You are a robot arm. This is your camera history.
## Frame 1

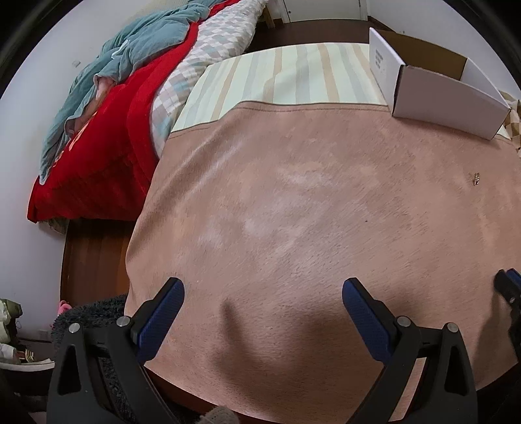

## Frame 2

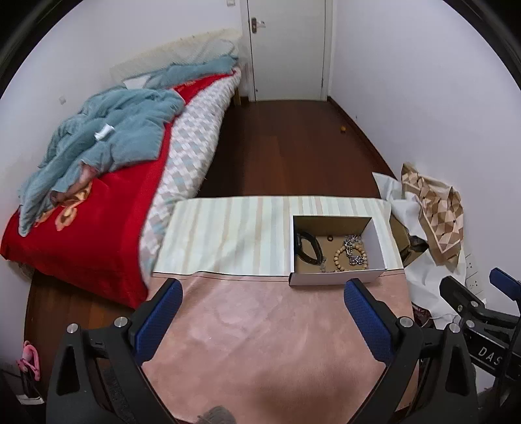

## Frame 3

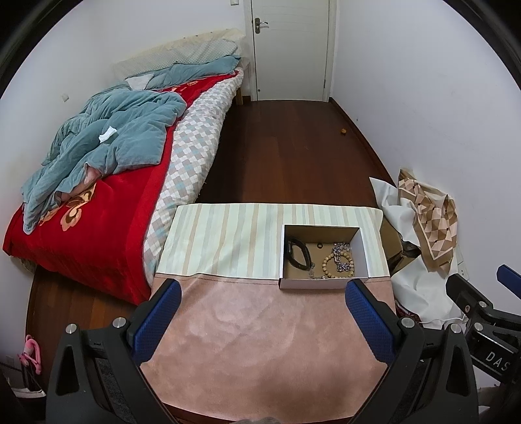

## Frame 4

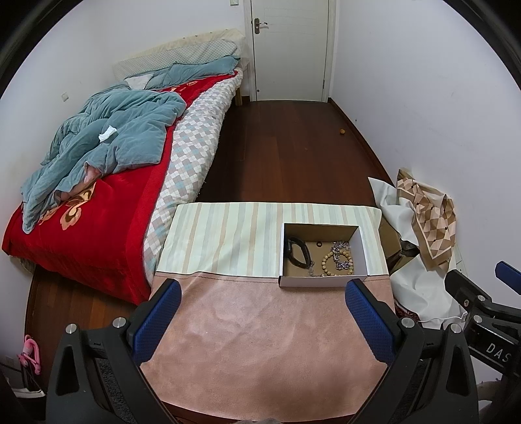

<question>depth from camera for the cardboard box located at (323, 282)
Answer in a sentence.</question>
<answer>From the viewpoint of this photo, the cardboard box located at (323, 282) is 0.377 meters away.</answer>
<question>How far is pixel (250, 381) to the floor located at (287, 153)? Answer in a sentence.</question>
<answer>The Euclidean distance from pixel (250, 381) to the floor located at (287, 153) measures 1.396 meters.</answer>
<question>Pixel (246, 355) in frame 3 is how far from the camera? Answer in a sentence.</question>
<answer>Pixel (246, 355) in frame 3 has a depth from the camera of 0.329 meters.</answer>
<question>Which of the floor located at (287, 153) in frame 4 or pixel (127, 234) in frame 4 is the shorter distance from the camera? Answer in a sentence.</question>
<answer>Of the floor located at (287, 153) in frame 4 and pixel (127, 234) in frame 4, the shallower in depth is pixel (127, 234) in frame 4.</answer>
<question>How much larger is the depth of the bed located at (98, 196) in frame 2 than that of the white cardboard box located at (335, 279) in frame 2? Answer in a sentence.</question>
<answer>From the camera, the bed located at (98, 196) in frame 2 is more distant than the white cardboard box located at (335, 279) in frame 2 by 0.140 meters.</answer>
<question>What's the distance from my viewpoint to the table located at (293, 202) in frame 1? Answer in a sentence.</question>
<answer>Relative to the camera, the table located at (293, 202) in frame 1 sits at a depth of 0.165 meters.</answer>
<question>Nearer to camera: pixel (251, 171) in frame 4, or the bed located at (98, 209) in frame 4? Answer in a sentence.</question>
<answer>Of pixel (251, 171) in frame 4 and the bed located at (98, 209) in frame 4, the camera is closer to the bed located at (98, 209) in frame 4.</answer>
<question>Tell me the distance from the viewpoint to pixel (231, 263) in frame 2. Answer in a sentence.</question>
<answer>The scene depth at pixel (231, 263) in frame 2 is 0.404 meters.</answer>
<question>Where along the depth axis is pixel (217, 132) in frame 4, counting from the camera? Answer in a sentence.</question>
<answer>The camera sees pixel (217, 132) in frame 4 at a depth of 0.837 meters.</answer>
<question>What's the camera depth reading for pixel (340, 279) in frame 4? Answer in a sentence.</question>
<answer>From the lens, pixel (340, 279) in frame 4 is about 0.363 meters away.</answer>
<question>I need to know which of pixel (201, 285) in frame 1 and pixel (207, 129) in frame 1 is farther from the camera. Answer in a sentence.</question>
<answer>Comparing pixel (207, 129) in frame 1 and pixel (201, 285) in frame 1, the more distant object is pixel (207, 129) in frame 1.</answer>
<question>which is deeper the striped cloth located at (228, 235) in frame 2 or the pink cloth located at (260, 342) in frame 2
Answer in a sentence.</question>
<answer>Of the two, the striped cloth located at (228, 235) in frame 2 and the pink cloth located at (260, 342) in frame 2, the farther is the striped cloth.</answer>
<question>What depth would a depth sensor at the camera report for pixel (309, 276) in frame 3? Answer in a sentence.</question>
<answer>The distance between the lens and pixel (309, 276) in frame 3 is 0.422 meters.</answer>
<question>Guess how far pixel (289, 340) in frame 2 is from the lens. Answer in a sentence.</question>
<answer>The range from the camera to pixel (289, 340) in frame 2 is 0.311 meters.</answer>
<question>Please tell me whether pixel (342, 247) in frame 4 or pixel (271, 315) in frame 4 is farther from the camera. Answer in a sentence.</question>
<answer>Between pixel (342, 247) in frame 4 and pixel (271, 315) in frame 4, the greater distance from the camera belongs to pixel (342, 247) in frame 4.</answer>
